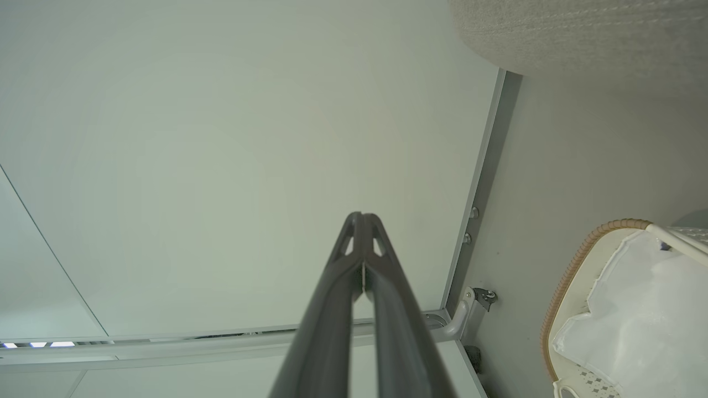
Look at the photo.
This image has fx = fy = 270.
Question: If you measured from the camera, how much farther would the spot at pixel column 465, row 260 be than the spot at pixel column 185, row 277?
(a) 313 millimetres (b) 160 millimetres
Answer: (b)

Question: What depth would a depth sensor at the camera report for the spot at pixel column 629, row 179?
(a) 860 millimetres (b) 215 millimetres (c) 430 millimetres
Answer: (c)

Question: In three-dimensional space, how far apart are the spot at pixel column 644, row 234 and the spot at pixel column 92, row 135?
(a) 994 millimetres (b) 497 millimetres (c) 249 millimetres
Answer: (a)

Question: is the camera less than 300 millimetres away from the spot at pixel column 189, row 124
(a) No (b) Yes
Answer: (a)

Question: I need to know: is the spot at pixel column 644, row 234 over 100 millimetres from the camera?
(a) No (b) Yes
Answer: (b)

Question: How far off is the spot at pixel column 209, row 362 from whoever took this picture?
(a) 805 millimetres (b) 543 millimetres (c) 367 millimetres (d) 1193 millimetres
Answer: (a)

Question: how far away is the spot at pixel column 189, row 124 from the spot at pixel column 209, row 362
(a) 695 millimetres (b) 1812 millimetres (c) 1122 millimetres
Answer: (a)

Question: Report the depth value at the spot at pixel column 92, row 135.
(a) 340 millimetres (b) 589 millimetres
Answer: (b)

